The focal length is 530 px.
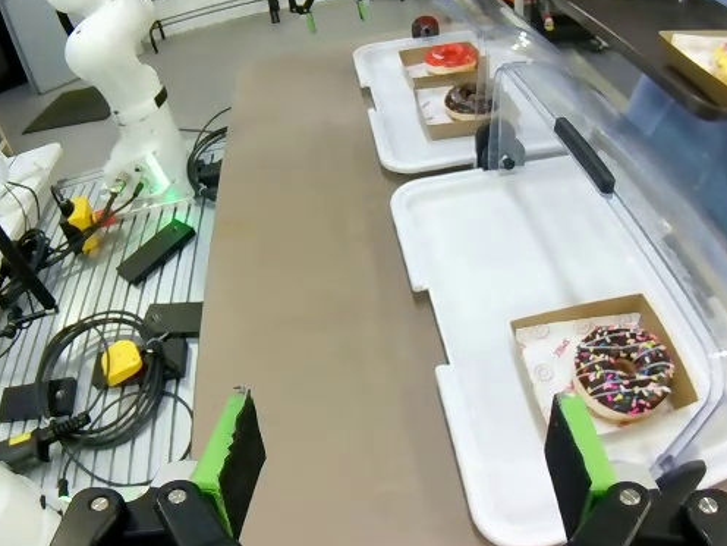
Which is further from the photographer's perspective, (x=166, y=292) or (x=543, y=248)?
(x=166, y=292)

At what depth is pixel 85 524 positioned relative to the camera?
0.085 m

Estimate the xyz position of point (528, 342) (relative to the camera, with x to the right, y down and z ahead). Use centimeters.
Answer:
(15.5, 6.7, 48.4)

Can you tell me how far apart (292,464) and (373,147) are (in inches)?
19.31

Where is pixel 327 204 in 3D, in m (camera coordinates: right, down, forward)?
(-0.048, -0.090, 0.702)

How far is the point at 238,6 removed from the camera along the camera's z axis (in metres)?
3.865

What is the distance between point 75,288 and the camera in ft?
2.893

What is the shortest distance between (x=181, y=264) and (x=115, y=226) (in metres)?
0.218

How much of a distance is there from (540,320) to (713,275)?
199 mm

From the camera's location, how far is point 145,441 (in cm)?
65.1

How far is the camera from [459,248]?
59.6cm

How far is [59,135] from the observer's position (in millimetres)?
3039

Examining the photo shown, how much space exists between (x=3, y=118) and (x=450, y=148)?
436.1 cm

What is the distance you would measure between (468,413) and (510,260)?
202 millimetres

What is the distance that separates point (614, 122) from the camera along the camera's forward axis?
1.451 ft

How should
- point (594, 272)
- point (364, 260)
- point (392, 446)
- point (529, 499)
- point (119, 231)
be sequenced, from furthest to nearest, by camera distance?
1. point (119, 231)
2. point (364, 260)
3. point (594, 272)
4. point (392, 446)
5. point (529, 499)

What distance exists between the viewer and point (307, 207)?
2.301 ft

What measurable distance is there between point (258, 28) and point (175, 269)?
333.6 centimetres

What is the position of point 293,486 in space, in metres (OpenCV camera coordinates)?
(-0.061, 0.186, 0.437)

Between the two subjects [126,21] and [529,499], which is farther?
[126,21]

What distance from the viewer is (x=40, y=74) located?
3744mm

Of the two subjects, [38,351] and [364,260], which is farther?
[38,351]

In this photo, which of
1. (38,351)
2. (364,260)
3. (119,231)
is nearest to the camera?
(364,260)
